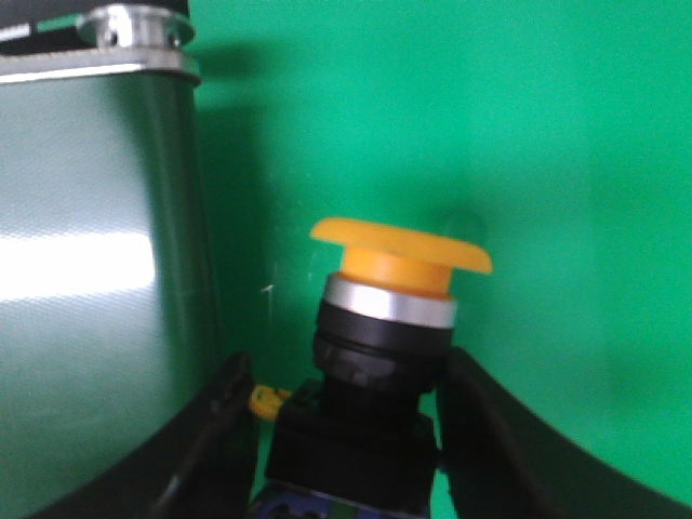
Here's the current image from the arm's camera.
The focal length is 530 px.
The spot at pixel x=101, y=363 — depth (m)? 0.127 metres
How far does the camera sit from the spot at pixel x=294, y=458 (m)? 0.096 metres
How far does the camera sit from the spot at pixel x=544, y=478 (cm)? 6.8 centimetres
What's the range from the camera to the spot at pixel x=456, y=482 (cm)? 7.5 centimetres
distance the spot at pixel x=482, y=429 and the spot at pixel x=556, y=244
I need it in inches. 4.2 inches
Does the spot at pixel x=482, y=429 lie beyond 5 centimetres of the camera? yes
